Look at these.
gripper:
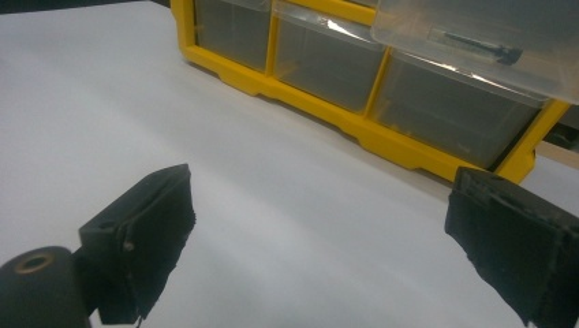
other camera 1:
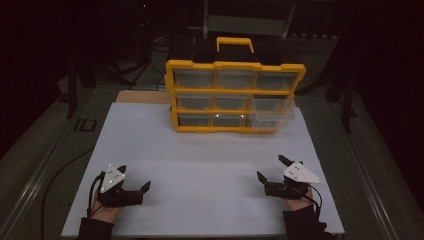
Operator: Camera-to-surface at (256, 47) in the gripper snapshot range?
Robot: Maybe 326 millimeters.
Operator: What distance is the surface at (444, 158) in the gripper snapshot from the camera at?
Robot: Around 262 millimeters.
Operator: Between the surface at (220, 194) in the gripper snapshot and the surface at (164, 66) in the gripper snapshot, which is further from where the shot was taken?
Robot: The surface at (164, 66) in the gripper snapshot sits farther back.
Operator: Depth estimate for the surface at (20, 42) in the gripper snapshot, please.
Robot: Somewhere near 372 millimeters.
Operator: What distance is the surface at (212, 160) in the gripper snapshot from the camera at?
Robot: The depth is 253 millimeters.
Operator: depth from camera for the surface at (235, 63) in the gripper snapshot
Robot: Close to 352 millimeters.
